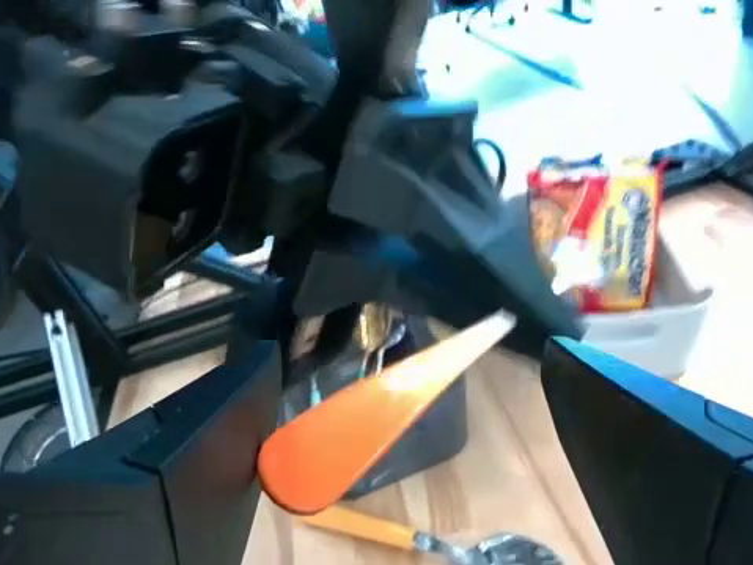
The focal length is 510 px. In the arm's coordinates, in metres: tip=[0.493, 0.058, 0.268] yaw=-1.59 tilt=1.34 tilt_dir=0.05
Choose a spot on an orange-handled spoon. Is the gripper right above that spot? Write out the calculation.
Orange-handled spoon: at (345, 428)
Spot straight below the gripper: (424, 367)
Gap right in the picture ≈ -0.015 m
Gap up in the picture ≈ -0.017 m
Picture right, in the arm's axes = (cos(yaw), sin(yaw)) = (cos(-1.59), sin(-1.59)) = (-0.019, -1.000)
Picture up, in the arm's axes = (-sin(yaw), cos(yaw)) = (1.000, -0.019)
Move = gap right × picture right + gap up × picture up = -0.015 × (-0.019, -1.000) + (-0.017) × (1.000, -0.019) = (-0.017, 0.015) m
Target = tip + move = (0.493, 0.058) + (-0.017, 0.015) = (0.476, 0.073) m
Distance to move = √((-0.017)² + 0.015²) = 0.023 m
Lined up (within 0.02 m)? 0.023 ≥ 0.02, so no
